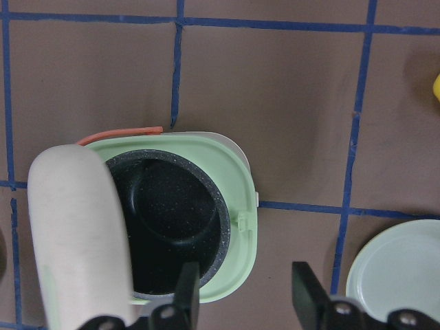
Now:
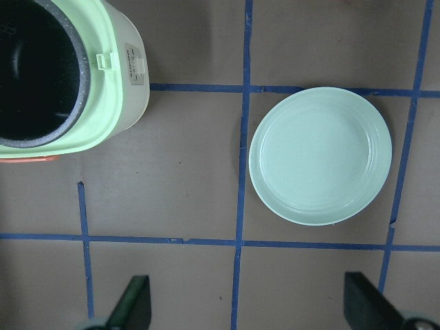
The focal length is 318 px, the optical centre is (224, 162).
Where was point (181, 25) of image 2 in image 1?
[285, 147]
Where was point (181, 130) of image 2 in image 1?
[273, 246]
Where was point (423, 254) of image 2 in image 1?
out of view
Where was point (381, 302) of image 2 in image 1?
on the gripper
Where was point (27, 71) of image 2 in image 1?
[141, 195]
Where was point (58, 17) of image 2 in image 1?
[210, 190]
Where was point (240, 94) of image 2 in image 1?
[339, 215]
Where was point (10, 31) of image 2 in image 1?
[134, 164]
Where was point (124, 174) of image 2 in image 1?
hidden
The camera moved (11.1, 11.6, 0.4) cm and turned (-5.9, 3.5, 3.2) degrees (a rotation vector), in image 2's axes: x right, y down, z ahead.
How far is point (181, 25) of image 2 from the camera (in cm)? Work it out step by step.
Same point in image 1: (285, 147)
Lens distortion: small
With the camera's turn undone = (285, 147) rotated by (5.9, -3.5, -3.2) degrees = (264, 111)
Parallax in y = 111 - 25 = 86 px
Pixels from centre = 111 - 162 = -51 px
Depth = (focal length · move down - pixels from centre · move ahead) / parallax = (318 · 11.6 - (-51) · 0.4) / 86 = (3688.8 - (-20.4)) / 86 = 3709.2 / 86 = 43.1 cm
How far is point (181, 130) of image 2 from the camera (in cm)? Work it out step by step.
Same point in image 1: (273, 246)
Lens distortion: small
With the camera's turn undone = (273, 246) rotated by (5.9, -3.5, -3.2) degrees = (256, 209)
Parallax in y = 209 - 130 = 79 px
Pixels from centre = 209 - 162 = 47 px
Depth = (focal length · move down - pixels from centre · move ahead) / parallax = (318 · 11.6 - 47 · 0.4) / 79 = (3688.8 - 18.8) / 79 = 3670 / 79 = 46.5 cm
